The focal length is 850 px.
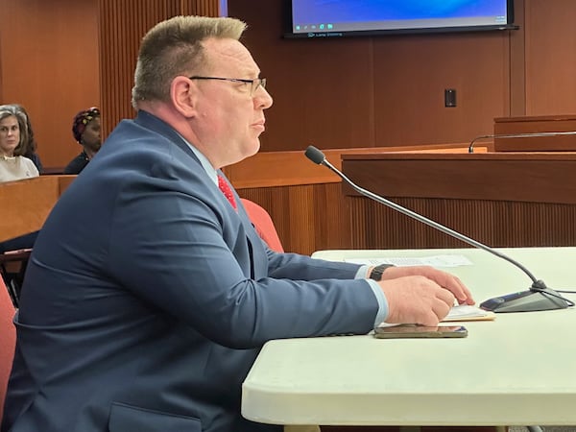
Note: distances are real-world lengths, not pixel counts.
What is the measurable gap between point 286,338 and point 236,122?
1.60 ft

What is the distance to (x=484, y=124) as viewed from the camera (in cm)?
696

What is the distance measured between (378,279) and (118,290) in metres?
0.60

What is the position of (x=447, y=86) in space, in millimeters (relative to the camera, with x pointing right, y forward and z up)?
(1310, 6961, 1058)

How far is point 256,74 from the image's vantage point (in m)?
1.70

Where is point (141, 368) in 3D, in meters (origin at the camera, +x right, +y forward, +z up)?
(-0.23, 1.35, -0.24)

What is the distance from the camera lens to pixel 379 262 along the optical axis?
2078 mm

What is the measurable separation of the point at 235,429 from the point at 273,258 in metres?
0.60

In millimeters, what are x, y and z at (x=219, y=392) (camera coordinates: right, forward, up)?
(-113, 1395, -289)

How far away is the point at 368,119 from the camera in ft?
23.0

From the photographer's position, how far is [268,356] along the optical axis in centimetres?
122

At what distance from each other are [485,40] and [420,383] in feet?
20.4

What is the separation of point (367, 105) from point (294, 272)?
5224mm

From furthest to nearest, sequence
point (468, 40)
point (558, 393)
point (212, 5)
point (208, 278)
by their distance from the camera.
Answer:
point (468, 40) → point (212, 5) → point (208, 278) → point (558, 393)

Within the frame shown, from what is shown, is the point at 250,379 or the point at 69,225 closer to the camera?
the point at 250,379

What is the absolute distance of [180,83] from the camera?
5.24 ft

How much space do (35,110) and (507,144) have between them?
215 inches

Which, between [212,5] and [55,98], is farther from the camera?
[55,98]

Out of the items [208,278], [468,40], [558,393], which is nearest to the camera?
[558,393]

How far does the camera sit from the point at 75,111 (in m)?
8.19

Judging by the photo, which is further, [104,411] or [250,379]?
[104,411]

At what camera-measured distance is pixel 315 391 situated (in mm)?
1043

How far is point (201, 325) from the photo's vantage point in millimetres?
1299
